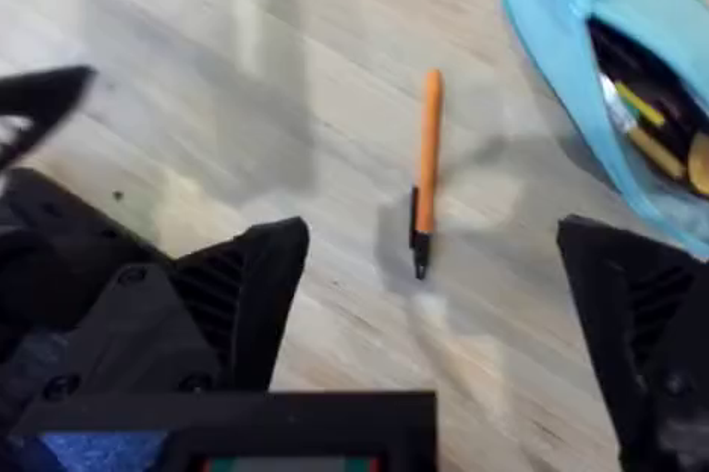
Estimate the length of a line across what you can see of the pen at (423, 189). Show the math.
Physical size: about 14.5 cm
Endpoints: (418, 279), (432, 70)
Apparent size = sqrt((432 - 418)^2 + (279 - 70)^2) = 209 px
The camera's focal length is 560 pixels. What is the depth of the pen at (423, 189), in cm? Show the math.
Depth = focal length * physical size / apparent size = 560 * 14.5 / 209 = 38.9 cm
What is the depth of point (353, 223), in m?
0.399
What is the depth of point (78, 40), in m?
0.424
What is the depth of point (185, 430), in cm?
9.6
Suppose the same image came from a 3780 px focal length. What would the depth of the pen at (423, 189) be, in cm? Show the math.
Depth = focal length * physical size / apparent size = 3780 * 14.5 / 209 = 262.2 cm
